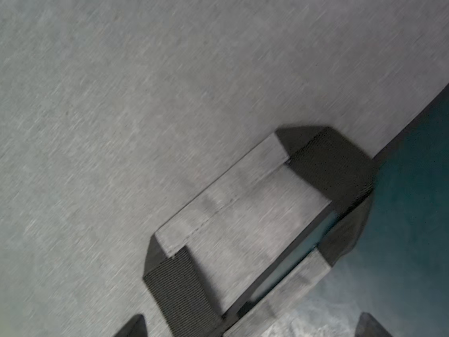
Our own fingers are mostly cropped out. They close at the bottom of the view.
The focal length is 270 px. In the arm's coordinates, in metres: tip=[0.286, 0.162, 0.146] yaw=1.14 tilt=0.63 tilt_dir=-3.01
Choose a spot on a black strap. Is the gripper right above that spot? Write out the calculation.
Black strap: at (173, 279)
Going straight down, the gripper lands at: (300, 259)
Error right in the image ≈ -0.076 m
Error up in the image ≈ -0.007 m
Image right, in the arm's axes = (cos(yaw), sin(yaw)) = (cos(1.14), sin(1.14)) = (0.418, 0.909)
Image up, in the arm's axes = (-sin(yaw), cos(yaw)) = (-0.909, 0.418)
Move = error right * image right + error up * image up = -0.076 * (0.418, 0.909) + (-0.007) * (-0.909, 0.418) = (-0.025, -0.072) m
New position = tip + move = (0.286, 0.162) + (-0.025, -0.072) = (0.261, 0.090) m
Distance to move = sqrt((-0.025)^2 + (-0.072)^2) = 0.076 m
Lined up (within 0.02 m)? 0.076 >= 0.02, so no
